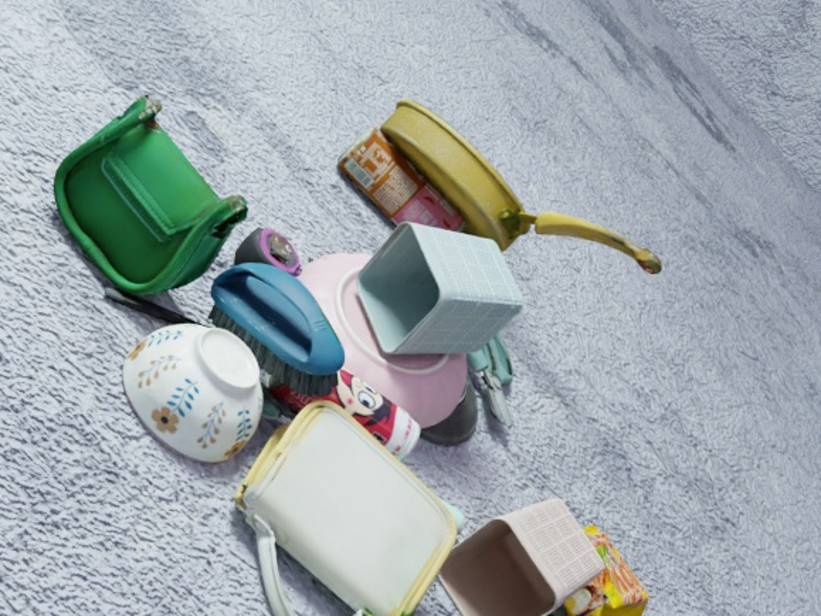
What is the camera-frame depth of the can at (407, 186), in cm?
139.8
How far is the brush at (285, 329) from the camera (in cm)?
102.2
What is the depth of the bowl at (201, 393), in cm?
98.6
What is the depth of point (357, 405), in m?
1.072
